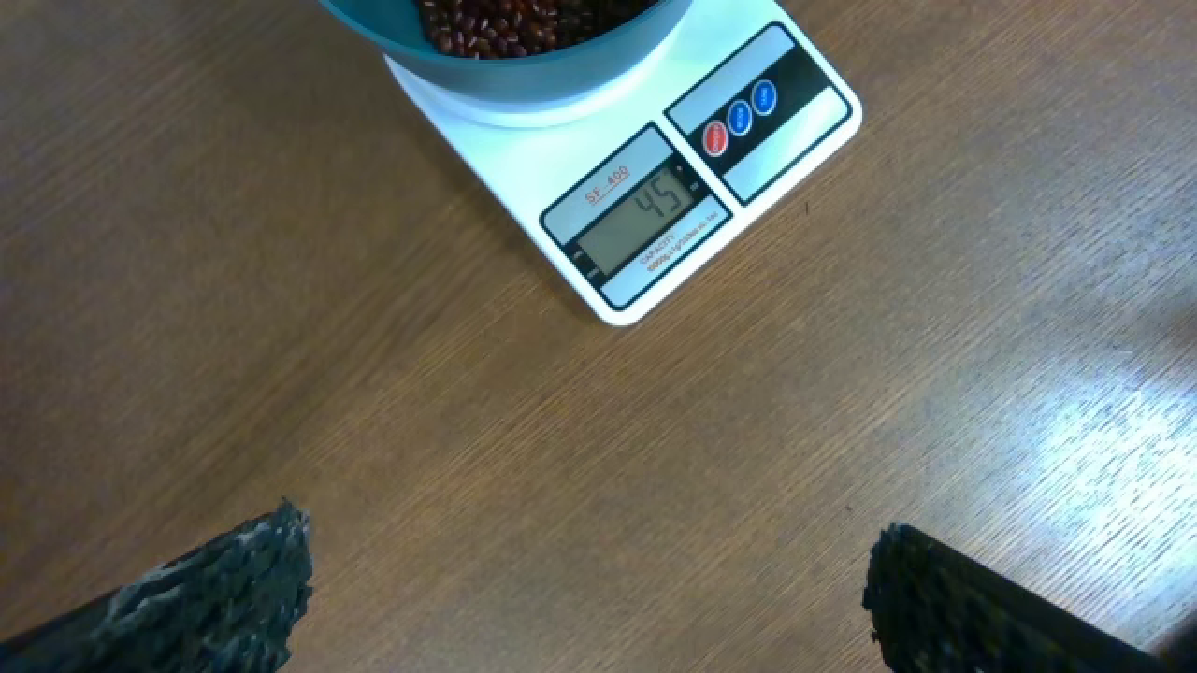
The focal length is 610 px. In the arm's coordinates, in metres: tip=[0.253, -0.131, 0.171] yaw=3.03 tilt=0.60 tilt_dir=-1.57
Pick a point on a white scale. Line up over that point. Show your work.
White scale: at (638, 169)
Spot straight below the gripper: (626, 468)
Error right in the picture ≈ 0.005 m
Error up in the picture ≈ 0.131 m
Picture right, in the arm's axes = (cos(yaw), sin(yaw)) = (cos(3.03), sin(3.03)) = (-0.994, 0.111)
Picture up, in the arm's axes = (-sin(yaw), cos(yaw)) = (-0.111, -0.994)
Move = error right × picture right + error up × picture up = 0.005 × (-0.994, 0.111) + 0.131 × (-0.111, -0.994) = (-0.020, -0.130) m
Target = tip + move = (0.253, -0.131) + (-0.020, -0.130) = (0.233, -0.261) m
Distance to move = √((-0.020)² + (-0.130)²) = 0.132 m
Lined up before moving (within 0.02 m)? 0.132 ≥ 0.02, so no
